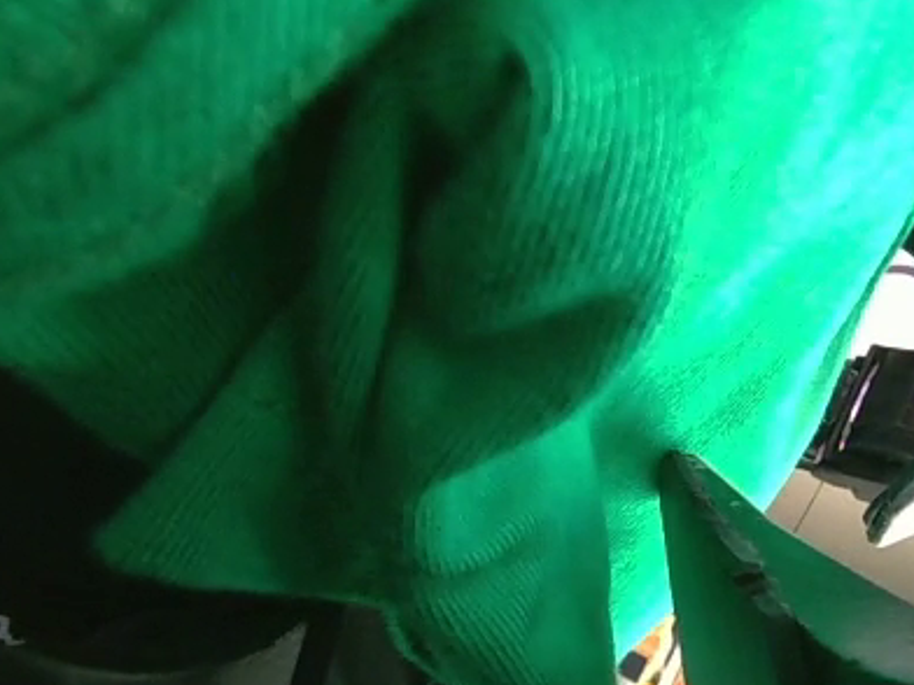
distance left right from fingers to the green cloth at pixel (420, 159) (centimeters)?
left by 0.9

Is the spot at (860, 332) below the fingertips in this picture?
no

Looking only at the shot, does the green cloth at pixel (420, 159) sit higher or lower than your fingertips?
higher

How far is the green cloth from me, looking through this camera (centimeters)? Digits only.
7.5

